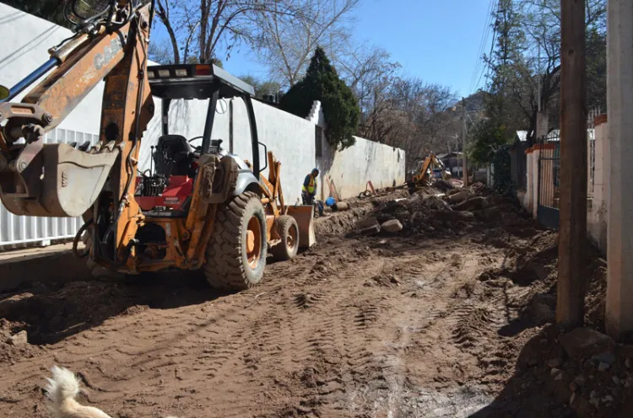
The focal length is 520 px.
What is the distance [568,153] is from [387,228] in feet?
27.8

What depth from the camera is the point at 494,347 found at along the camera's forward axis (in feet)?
14.7

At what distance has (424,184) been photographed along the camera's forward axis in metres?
28.4

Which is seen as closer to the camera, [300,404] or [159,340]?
[300,404]

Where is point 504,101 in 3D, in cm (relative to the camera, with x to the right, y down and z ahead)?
(913, -523, 2542)

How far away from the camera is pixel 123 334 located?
492 centimetres

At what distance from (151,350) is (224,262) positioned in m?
1.66

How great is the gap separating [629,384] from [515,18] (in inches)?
893

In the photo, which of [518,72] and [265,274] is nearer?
[265,274]

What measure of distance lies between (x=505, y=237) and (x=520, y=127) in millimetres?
18797

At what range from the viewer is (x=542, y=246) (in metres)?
8.58

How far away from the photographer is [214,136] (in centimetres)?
1123

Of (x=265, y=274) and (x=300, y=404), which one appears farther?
(x=265, y=274)

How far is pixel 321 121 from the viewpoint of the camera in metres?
21.6

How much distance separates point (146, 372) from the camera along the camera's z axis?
4.13m

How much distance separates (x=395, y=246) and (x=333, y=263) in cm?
240

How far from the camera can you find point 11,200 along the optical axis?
390 centimetres

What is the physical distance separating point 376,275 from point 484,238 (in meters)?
4.64

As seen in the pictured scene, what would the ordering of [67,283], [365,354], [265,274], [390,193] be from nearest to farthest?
1. [365,354]
2. [67,283]
3. [265,274]
4. [390,193]

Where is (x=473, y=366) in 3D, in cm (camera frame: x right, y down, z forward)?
(126, 126, 417)

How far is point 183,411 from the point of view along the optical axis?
11.6 feet

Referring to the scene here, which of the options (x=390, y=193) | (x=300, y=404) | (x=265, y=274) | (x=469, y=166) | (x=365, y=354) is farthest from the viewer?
(x=469, y=166)

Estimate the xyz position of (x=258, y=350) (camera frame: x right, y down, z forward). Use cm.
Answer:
(-51, 125, 461)
